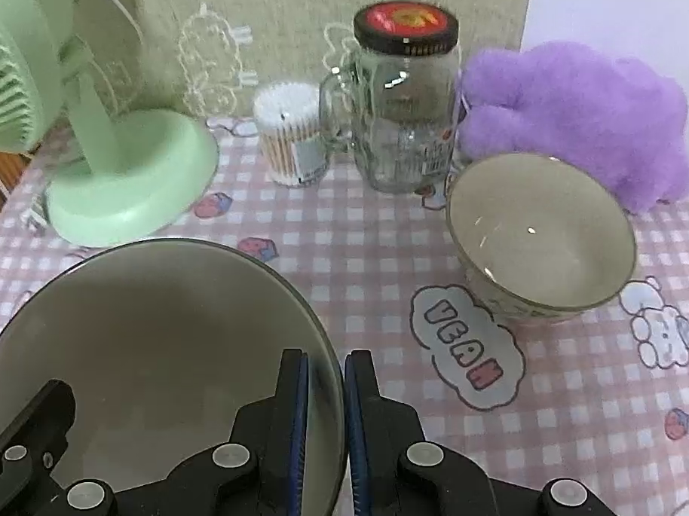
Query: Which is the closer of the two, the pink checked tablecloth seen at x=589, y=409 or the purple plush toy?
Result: The pink checked tablecloth.
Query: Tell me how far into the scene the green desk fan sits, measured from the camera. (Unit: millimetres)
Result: ~193 mm.
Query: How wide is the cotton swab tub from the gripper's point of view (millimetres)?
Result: ~50 mm.
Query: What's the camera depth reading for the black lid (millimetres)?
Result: ~273 mm.
